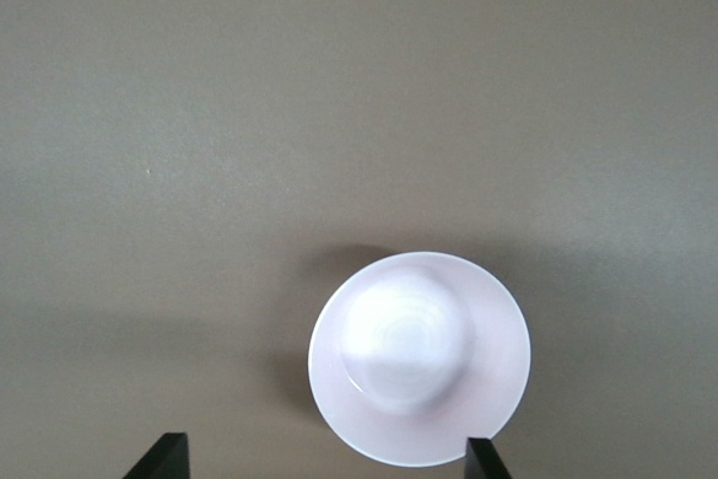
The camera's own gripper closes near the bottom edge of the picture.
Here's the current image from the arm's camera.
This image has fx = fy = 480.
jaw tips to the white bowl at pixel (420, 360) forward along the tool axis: 0.134 metres
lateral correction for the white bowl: right
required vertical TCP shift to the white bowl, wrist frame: up: 0.004 metres
